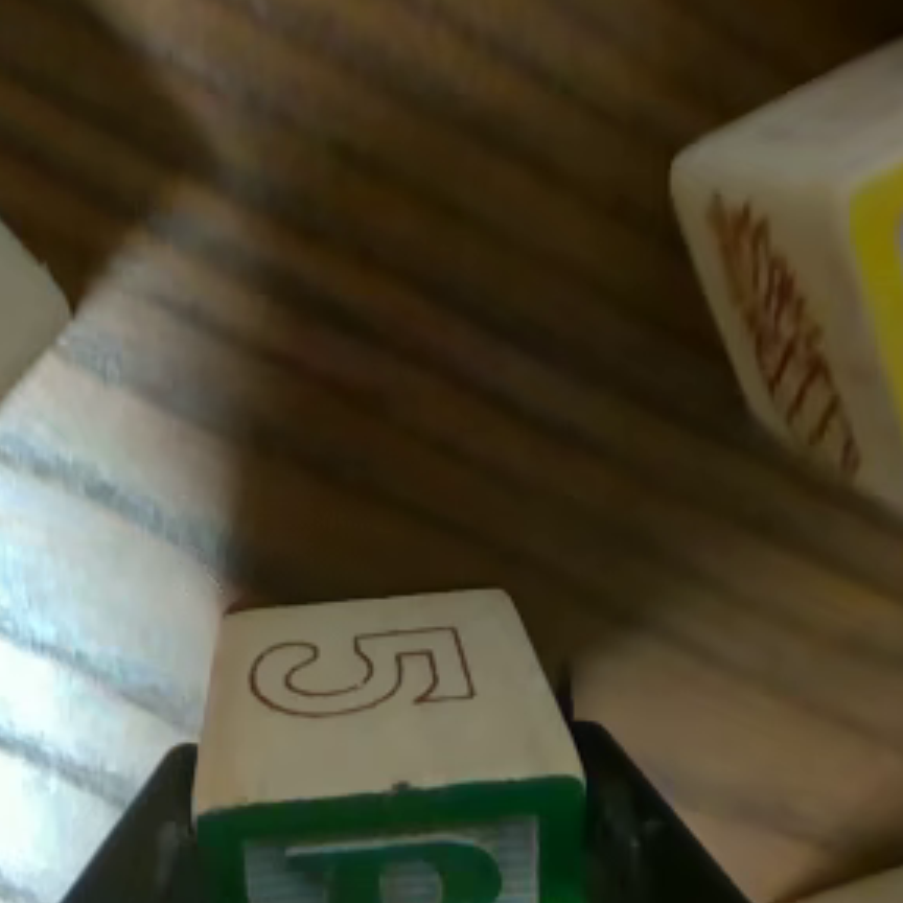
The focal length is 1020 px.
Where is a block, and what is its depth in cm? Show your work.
Location: (390, 769)
Edge pixels: (195, 805), (581, 805)
Span in pixels = 581 - 195 = 386 px
Real span: about 2.9 cm
Depth = focal length * real span / span in pixels = 1020 * 2.9 / 386 = 7.7 cm
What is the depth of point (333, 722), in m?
0.083
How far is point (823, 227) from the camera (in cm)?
6.8
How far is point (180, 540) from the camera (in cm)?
10.0
